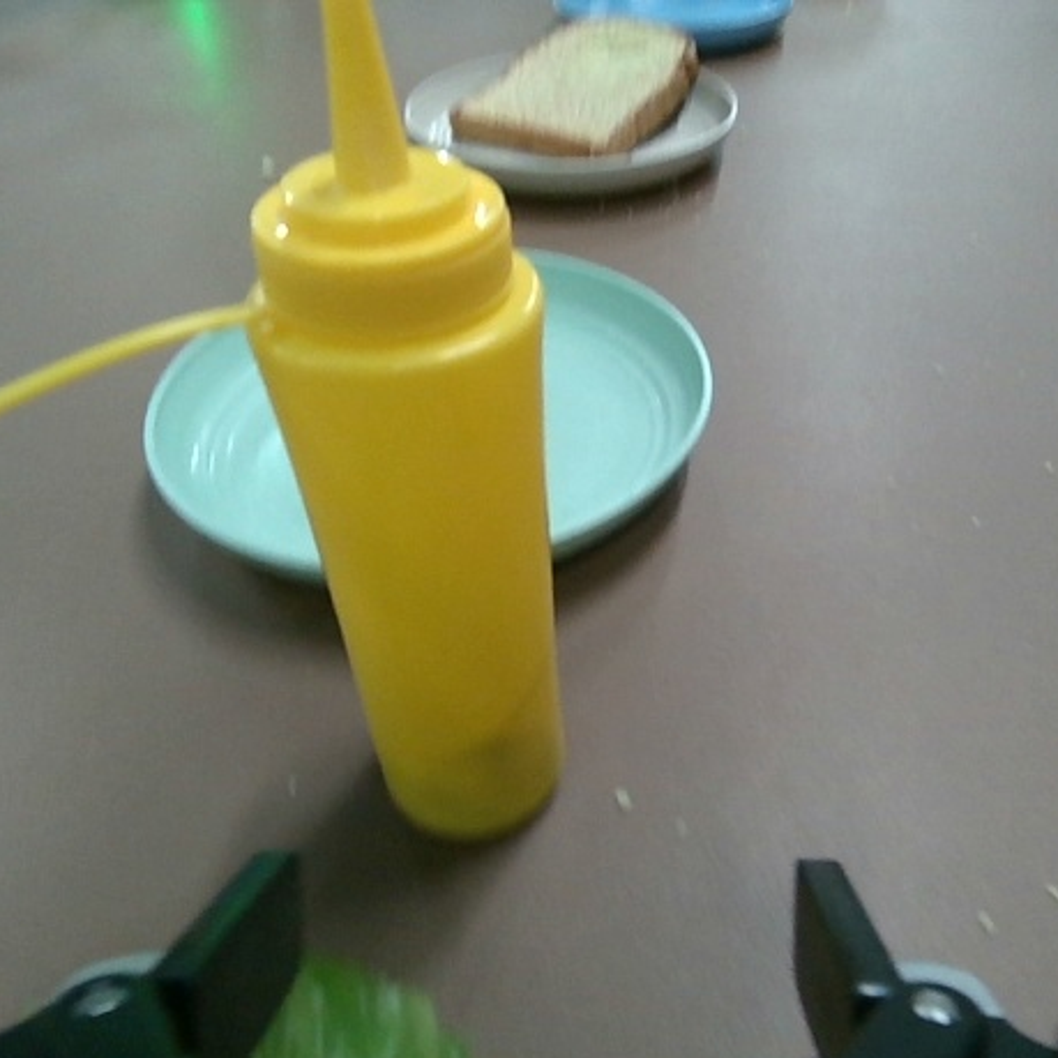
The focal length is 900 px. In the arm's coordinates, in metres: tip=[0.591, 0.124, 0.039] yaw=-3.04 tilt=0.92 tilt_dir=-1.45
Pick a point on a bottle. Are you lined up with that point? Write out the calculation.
Bottle: at (395, 300)
Where the gripper would land if lowered straight down: (570, 980)
Offset right in the picture ~ -0.019 m
Offset up in the picture ~ 0.043 m
Picture right, in the arm's axes = (cos(yaw), sin(yaw)) = (cos(-3.04), sin(-3.04)) = (-0.995, -0.101)
Picture up, in the arm's axes = (-sin(yaw), cos(yaw)) = (0.101, -0.995)
Move = offset right * picture right + offset up * picture up = -0.019 * (-0.995, -0.101) + 0.043 * (0.101, -0.995) = (0.023, -0.041) m
New position = tip + move = (0.591, 0.124) + (0.023, -0.041) = (0.614, 0.083) m
Distance to move = sqrt(0.023**2 + (-0.041)**2) = 0.047 m
Lined up (within 0.02 m)? 0.047 >= 0.02, so no
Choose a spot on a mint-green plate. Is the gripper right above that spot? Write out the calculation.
Mint-green plate: at (625, 374)
Where the gripper would land if lowered straight down: (570, 980)
Offset right in the picture ~ 0.017 m
Offset up in the picture ~ 0.226 m
Picture right, in the arm's axes = (cos(yaw), sin(yaw)) = (cos(-3.04), sin(-3.04)) = (-0.995, -0.101)
Picture up, in the arm's axes = (-sin(yaw), cos(yaw)) = (0.101, -0.995)
Move = offset right * picture right + offset up * picture up = 0.017 * (-0.995, -0.101) + 0.226 * (0.101, -0.995) = (0.006, -0.227) m
New position = tip + move = (0.591, 0.124) + (0.006, -0.227) = (0.597, -0.103) m
Distance to move = sqrt(0.006**2 + (-0.227)**2) = 0.227 m
Lined up (within 0.02 m)? 0.227 >= 0.02, so no
